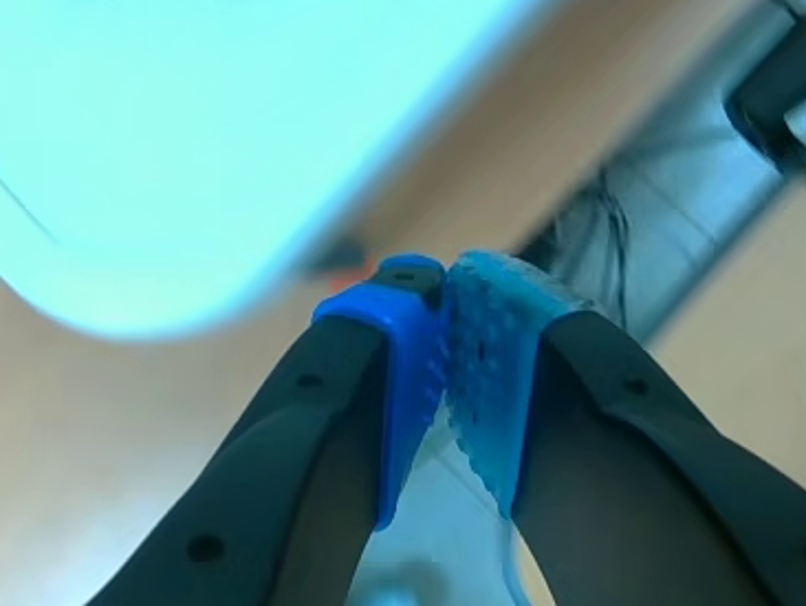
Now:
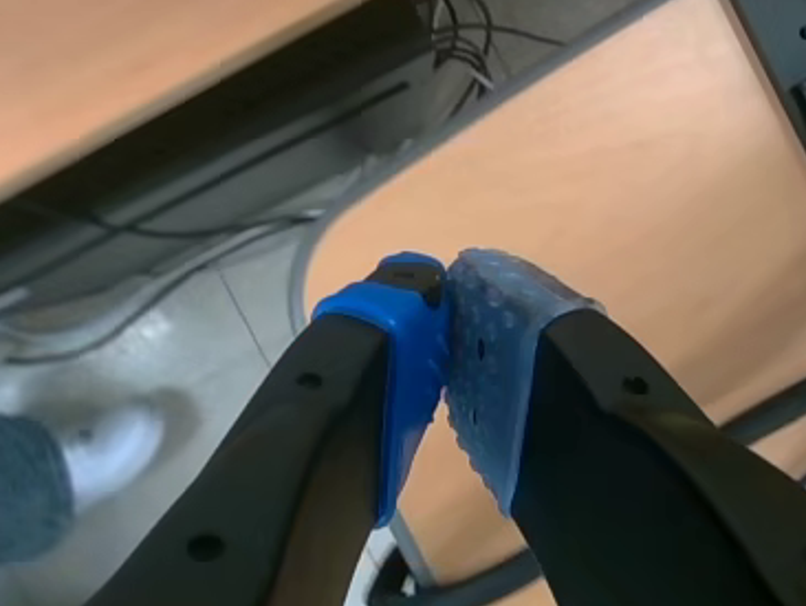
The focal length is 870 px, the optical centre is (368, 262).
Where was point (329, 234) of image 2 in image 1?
hidden
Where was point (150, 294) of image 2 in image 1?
hidden
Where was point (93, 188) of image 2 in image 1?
hidden
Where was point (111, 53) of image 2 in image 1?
hidden
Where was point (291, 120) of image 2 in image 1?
hidden
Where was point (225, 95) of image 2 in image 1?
hidden
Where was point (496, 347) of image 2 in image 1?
on the gripper
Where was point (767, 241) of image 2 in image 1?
out of view
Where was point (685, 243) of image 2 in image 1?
out of view
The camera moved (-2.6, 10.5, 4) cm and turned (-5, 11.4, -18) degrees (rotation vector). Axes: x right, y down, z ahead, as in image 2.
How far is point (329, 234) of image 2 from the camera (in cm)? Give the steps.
In image 1: hidden, so can't triangulate
Estimated depth ≈ 39.9 cm
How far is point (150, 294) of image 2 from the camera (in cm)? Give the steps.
In image 1: hidden, so can't triangulate
Estimated depth ≈ 116.6 cm
